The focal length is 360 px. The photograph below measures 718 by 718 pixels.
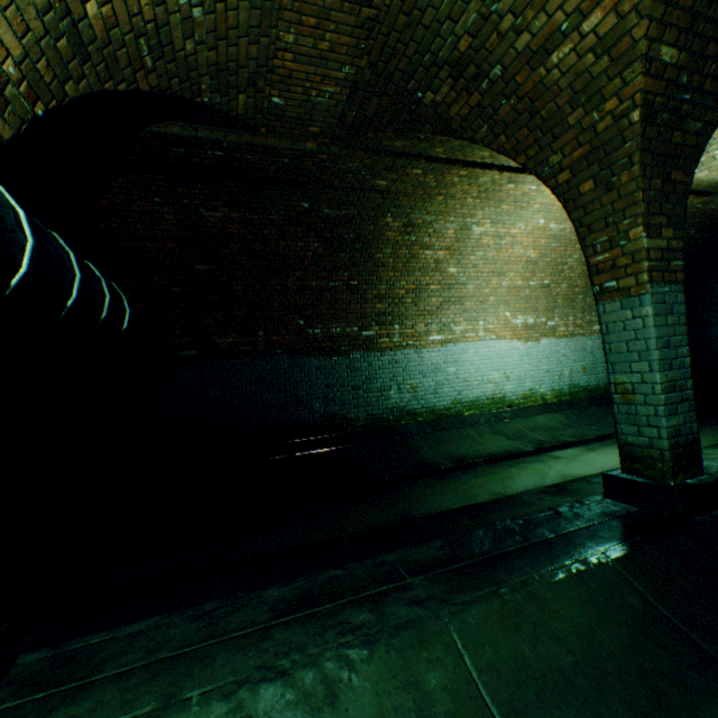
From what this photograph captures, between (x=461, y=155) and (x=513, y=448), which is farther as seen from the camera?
(x=513, y=448)

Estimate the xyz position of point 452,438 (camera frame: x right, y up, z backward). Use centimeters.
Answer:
(196, -165, -751)

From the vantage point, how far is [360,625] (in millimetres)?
1955

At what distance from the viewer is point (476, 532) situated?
291 cm

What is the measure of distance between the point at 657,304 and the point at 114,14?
447cm

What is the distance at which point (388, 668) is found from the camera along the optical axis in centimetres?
173

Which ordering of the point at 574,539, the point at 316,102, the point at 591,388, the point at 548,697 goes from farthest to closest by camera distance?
the point at 591,388, the point at 316,102, the point at 574,539, the point at 548,697

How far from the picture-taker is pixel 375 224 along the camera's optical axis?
6.56 metres

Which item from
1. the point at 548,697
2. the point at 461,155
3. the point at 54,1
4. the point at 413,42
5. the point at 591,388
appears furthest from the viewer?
the point at 591,388

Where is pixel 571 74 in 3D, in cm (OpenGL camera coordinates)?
(170, 228, -288)

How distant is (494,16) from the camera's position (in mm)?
2846

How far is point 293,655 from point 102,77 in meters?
3.86

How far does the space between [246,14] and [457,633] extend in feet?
14.9

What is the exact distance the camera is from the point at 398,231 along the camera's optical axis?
682 centimetres

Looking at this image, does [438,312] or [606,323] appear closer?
[606,323]

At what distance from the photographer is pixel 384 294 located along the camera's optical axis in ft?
24.6

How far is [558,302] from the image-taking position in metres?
9.15

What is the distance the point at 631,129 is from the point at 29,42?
4014 millimetres

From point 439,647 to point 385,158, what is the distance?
17.1 feet

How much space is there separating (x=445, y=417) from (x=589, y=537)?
209 inches

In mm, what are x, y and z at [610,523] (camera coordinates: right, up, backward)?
(1998, -1304, -2848)

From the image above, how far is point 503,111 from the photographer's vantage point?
3422 mm

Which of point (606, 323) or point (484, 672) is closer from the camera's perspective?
point (484, 672)
